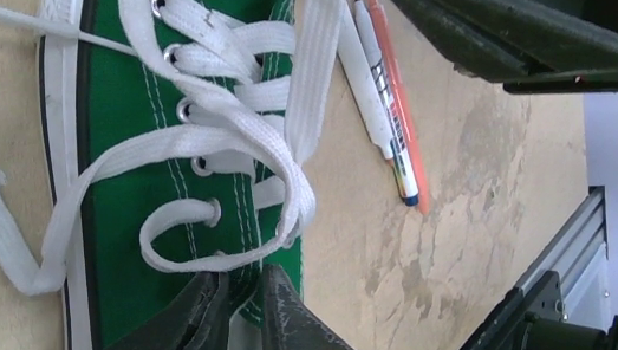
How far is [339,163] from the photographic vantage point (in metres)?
0.282

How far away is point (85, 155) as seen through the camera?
150mm

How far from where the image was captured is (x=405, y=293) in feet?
1.104

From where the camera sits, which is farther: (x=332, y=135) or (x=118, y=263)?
(x=332, y=135)

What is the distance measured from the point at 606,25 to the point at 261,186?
0.333ft

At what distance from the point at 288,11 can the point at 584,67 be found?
0.096 m

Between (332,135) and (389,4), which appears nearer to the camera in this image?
(332,135)

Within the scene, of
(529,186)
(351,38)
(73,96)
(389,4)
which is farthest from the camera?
(529,186)

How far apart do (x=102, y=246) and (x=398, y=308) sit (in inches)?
8.90

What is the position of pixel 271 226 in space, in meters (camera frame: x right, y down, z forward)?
(-0.012, 0.017, 0.164)

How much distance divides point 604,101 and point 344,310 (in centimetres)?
49.0

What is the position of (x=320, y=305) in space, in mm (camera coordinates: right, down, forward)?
(6, 70, 273)

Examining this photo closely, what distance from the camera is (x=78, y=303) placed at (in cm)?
15.5

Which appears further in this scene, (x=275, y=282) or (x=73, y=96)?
(x=73, y=96)

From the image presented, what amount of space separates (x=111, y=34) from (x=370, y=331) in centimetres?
23.0

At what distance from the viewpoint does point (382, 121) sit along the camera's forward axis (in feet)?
0.961

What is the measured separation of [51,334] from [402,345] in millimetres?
232

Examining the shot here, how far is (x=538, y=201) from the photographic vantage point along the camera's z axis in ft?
1.693

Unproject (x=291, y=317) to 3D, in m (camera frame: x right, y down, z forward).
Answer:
(-0.004, 0.028, 0.098)

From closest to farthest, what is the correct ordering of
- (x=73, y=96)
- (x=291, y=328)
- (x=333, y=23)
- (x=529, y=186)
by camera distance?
1. (x=291, y=328)
2. (x=333, y=23)
3. (x=73, y=96)
4. (x=529, y=186)

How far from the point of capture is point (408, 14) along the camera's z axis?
5.19 inches

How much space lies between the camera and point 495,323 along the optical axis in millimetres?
441

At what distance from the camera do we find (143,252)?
0.495 ft
